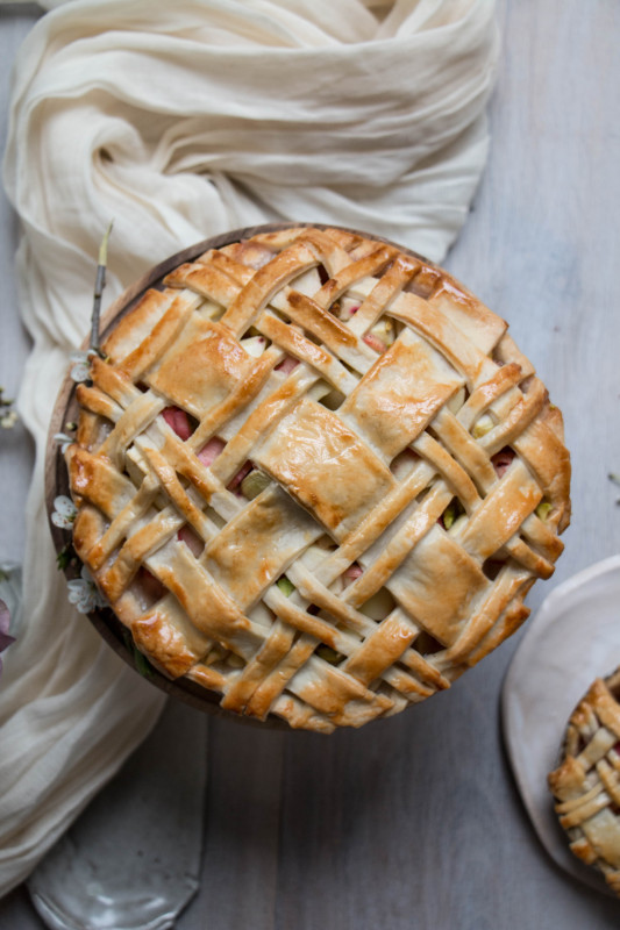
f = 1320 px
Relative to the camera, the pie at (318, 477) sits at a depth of 61.9 centimeters.
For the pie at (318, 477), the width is 24.0 centimeters.
